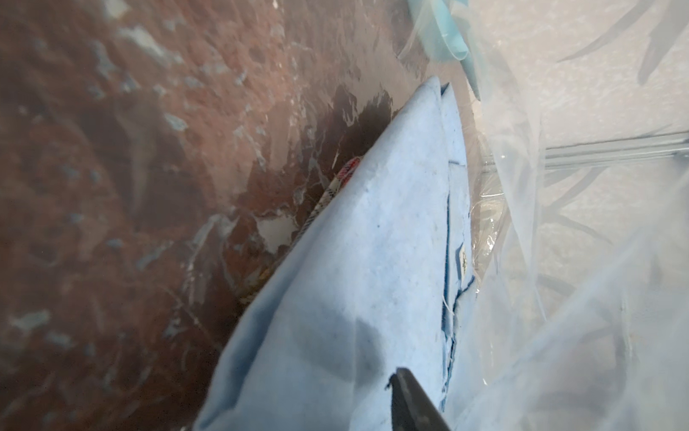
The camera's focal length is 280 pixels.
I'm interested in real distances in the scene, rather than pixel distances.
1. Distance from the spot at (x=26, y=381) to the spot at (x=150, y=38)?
73 millimetres.
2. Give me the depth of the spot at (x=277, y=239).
105 millimetres.
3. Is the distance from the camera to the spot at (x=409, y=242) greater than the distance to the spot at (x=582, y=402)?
No.
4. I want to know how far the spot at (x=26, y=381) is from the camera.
49 millimetres.
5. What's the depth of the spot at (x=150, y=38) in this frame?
69 millimetres.
